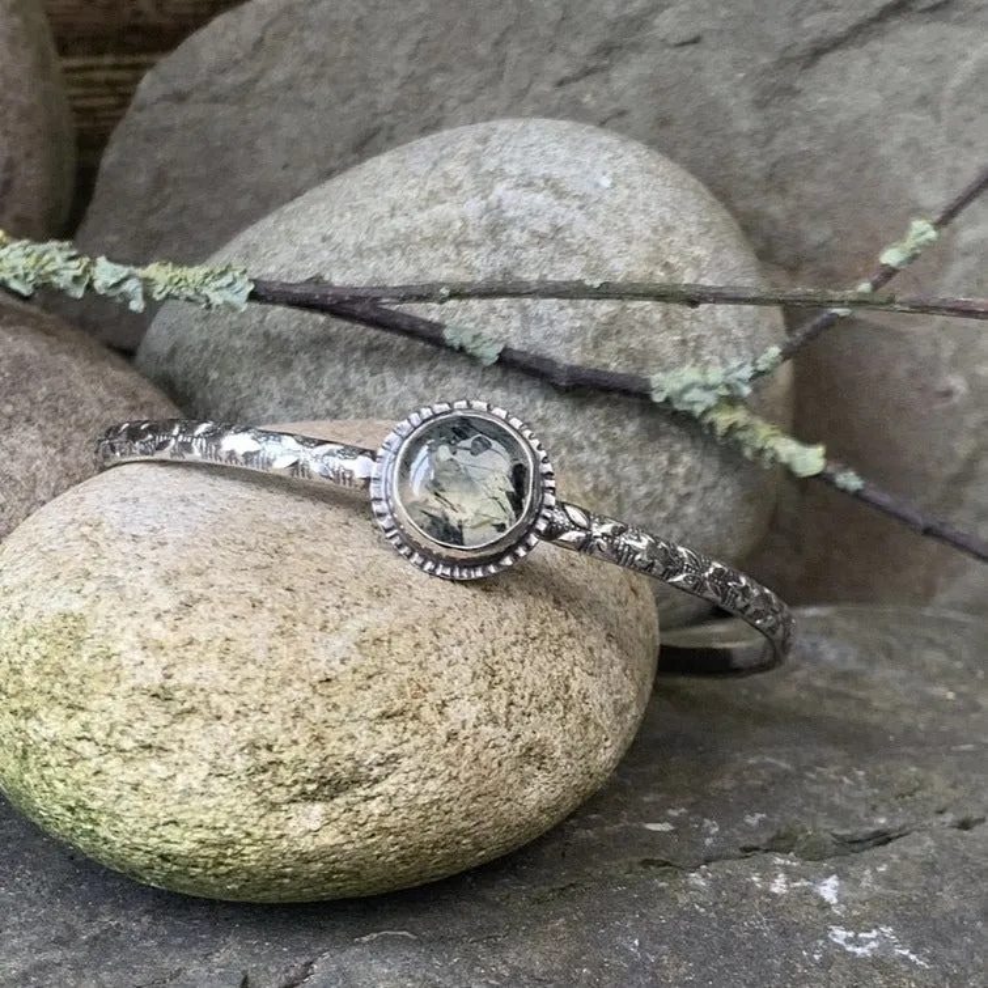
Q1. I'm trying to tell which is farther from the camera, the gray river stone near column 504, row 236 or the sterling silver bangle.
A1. The gray river stone

